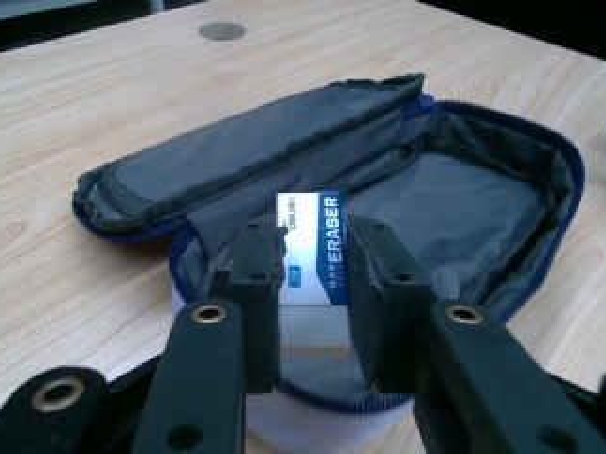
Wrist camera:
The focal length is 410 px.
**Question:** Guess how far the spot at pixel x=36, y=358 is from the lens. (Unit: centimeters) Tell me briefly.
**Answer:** The z-distance from the camera to the spot at pixel x=36, y=358 is 16.8 centimeters.

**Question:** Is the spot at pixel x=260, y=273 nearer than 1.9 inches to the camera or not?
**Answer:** no

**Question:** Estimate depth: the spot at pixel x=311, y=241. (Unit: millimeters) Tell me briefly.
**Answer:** The distance between the lens and the spot at pixel x=311, y=241 is 113 millimeters.

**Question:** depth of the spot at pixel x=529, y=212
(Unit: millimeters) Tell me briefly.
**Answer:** The camera sees the spot at pixel x=529, y=212 at a depth of 228 millimeters.

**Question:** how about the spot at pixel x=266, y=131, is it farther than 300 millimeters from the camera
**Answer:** no

